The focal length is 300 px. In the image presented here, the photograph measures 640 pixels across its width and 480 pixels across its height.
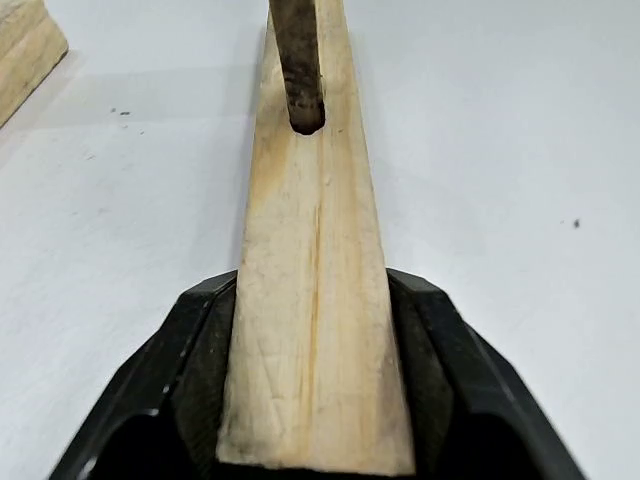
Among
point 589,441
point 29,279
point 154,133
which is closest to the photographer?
point 589,441

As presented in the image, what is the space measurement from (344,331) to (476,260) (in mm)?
58

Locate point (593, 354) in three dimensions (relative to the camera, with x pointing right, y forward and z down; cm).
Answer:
(8.2, 8.9, 2.8)

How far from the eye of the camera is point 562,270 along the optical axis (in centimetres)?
10.3

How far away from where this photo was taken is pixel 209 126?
0.452 feet

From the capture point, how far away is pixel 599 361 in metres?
0.088

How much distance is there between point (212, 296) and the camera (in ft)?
0.236

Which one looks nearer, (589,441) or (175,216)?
(589,441)

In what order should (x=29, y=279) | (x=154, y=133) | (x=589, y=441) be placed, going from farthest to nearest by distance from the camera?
1. (x=154, y=133)
2. (x=29, y=279)
3. (x=589, y=441)

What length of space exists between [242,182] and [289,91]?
0.124ft

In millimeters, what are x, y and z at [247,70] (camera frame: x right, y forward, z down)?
(-36, 158, -98)

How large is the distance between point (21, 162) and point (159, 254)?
84 mm

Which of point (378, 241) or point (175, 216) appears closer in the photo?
point (378, 241)

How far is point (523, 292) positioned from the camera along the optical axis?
0.324ft

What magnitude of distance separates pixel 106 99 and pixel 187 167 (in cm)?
6.7

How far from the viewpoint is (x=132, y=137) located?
0.443 ft

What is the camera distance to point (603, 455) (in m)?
0.075

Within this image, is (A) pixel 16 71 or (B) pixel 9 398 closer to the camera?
(B) pixel 9 398

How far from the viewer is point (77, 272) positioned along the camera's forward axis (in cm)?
10.2

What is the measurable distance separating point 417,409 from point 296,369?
2.8 centimetres

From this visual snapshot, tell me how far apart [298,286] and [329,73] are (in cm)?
8.8

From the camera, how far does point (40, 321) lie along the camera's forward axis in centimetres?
9.4

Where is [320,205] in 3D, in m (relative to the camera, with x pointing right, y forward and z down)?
(0.001, 0.092, -0.016)
